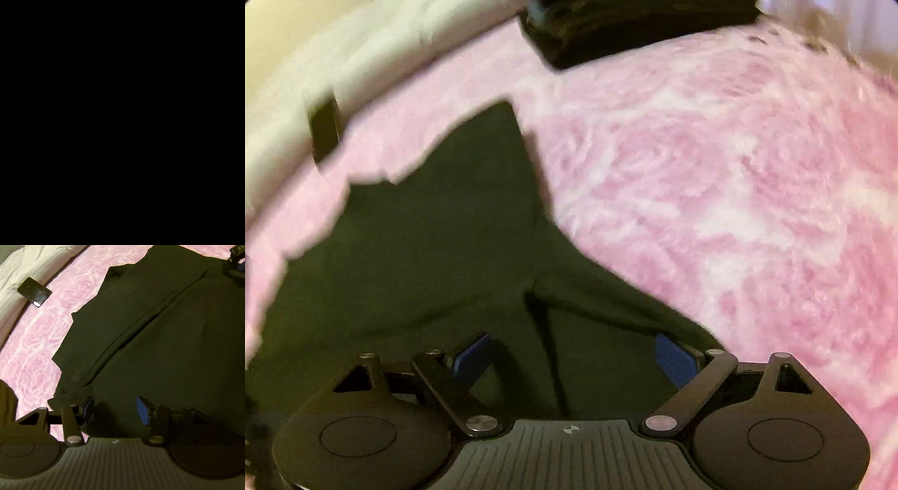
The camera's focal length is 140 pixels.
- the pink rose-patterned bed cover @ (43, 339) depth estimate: 329 mm
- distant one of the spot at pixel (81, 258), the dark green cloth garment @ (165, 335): The spot at pixel (81, 258)
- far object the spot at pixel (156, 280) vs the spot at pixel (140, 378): The spot at pixel (156, 280)
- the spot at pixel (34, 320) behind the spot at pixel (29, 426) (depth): 326 mm
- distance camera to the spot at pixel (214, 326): 170 mm
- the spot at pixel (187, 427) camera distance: 69 mm
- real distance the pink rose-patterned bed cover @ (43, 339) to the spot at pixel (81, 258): 460 mm
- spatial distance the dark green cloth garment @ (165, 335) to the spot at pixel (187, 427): 148 mm
